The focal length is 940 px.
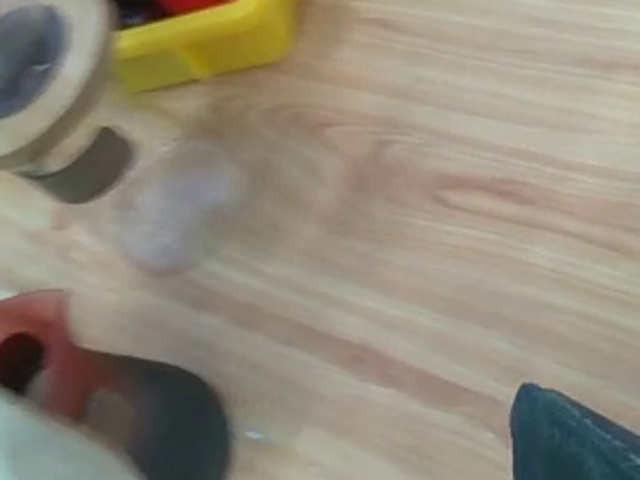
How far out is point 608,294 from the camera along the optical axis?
0.41 metres

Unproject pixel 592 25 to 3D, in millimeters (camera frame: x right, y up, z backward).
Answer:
(130, 102, -472)

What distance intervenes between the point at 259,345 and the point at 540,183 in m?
0.16

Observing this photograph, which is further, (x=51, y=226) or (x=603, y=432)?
(x=51, y=226)

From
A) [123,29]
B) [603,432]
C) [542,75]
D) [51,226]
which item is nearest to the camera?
[603,432]

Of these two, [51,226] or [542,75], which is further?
[51,226]

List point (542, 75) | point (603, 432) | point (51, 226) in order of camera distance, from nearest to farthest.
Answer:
point (603, 432)
point (542, 75)
point (51, 226)

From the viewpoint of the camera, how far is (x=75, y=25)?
41.0cm

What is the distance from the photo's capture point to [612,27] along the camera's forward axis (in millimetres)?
466

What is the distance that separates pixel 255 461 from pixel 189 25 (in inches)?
9.09

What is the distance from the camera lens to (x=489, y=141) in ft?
1.54

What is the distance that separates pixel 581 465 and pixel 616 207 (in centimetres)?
32.7

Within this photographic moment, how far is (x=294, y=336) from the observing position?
1.543 feet

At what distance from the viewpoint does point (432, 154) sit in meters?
0.48

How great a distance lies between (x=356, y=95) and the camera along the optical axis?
51.6 centimetres

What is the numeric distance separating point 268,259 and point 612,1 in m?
0.21

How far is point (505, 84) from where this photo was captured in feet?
1.57

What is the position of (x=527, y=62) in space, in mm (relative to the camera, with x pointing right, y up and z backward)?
(100, 86, -479)

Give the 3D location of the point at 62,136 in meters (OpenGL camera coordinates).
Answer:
(-0.113, 0.045, -0.405)

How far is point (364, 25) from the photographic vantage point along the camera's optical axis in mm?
534

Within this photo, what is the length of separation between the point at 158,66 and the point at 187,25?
5.9 cm

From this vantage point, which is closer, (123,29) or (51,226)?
(123,29)

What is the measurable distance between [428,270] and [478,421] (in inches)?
3.09
